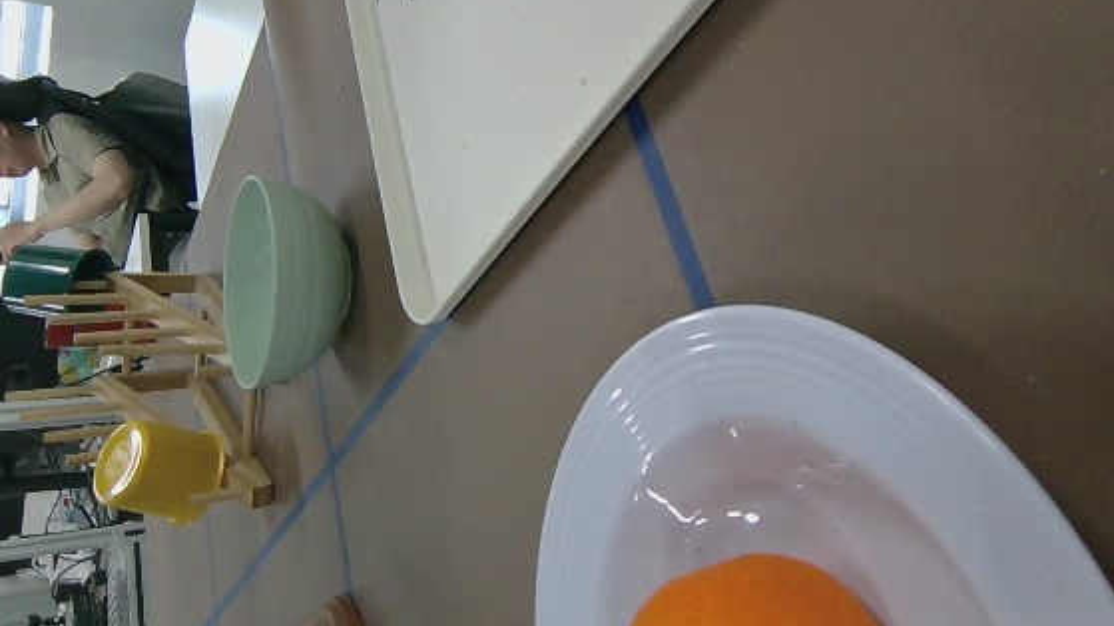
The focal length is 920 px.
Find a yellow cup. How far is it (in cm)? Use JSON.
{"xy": [152, 463], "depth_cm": 69.7}
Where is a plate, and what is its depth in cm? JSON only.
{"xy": [754, 427], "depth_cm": 24.7}
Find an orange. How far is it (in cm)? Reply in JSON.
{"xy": [750, 623], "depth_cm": 21.8}
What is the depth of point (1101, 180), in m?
0.200
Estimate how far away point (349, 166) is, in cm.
59.8
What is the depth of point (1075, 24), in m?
0.205
